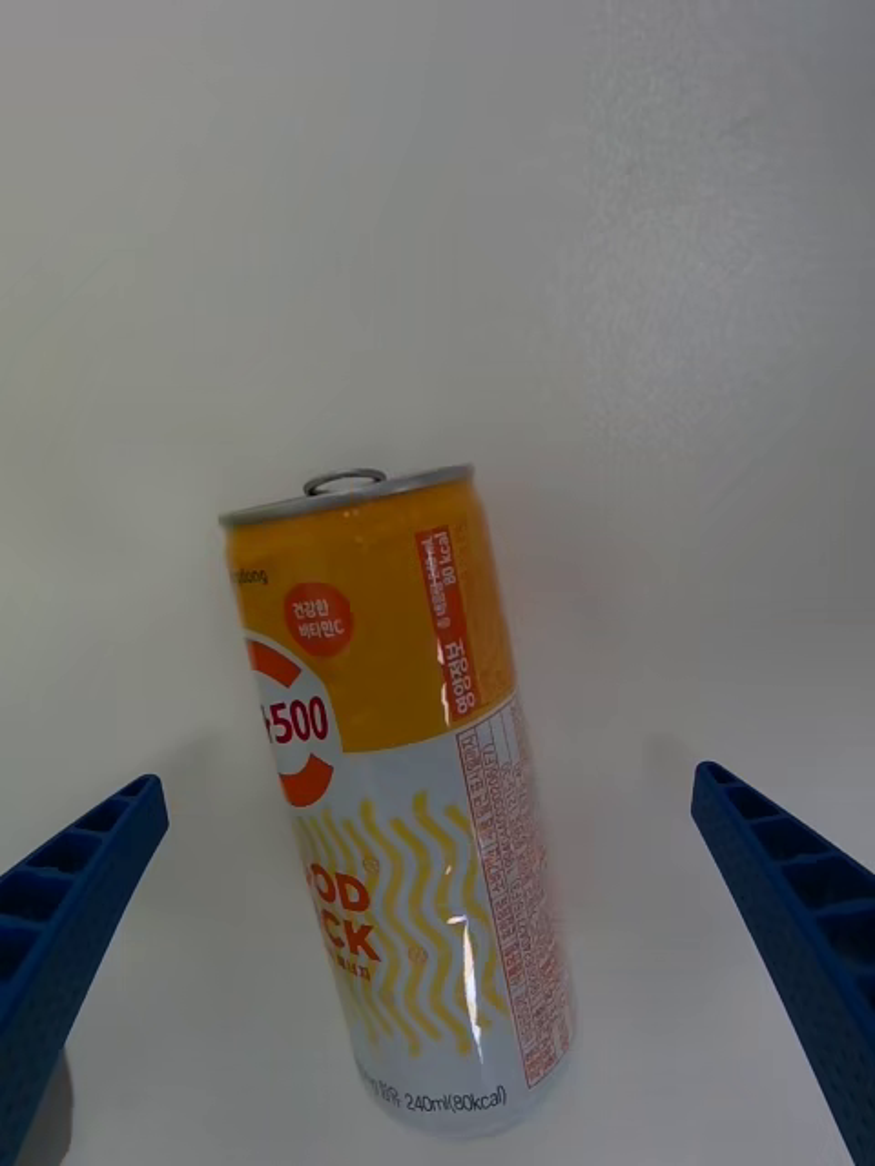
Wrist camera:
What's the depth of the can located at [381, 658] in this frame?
12.5 cm.
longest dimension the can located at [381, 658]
Probably 14.3 cm.
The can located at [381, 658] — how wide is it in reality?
4.8 cm or so.
